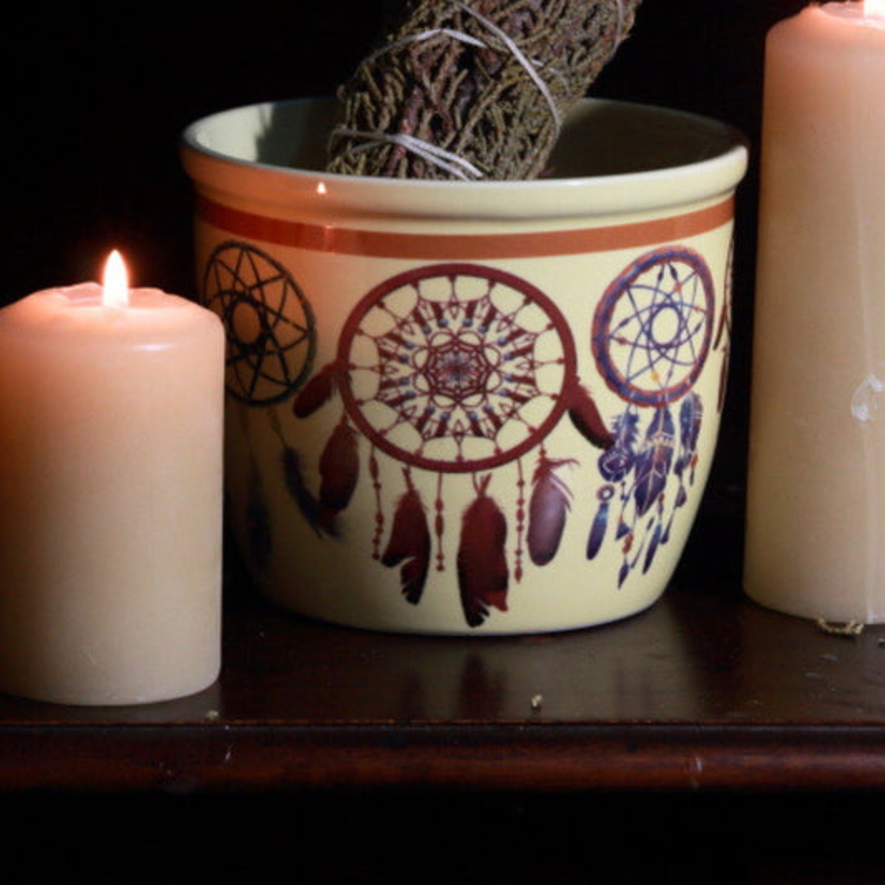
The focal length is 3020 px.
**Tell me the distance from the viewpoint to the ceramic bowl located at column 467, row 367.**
28.3 inches

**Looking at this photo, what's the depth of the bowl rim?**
27.8 inches

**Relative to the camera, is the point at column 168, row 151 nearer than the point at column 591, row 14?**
no

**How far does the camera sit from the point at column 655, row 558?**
30.2 inches

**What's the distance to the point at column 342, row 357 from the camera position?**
28.5 inches

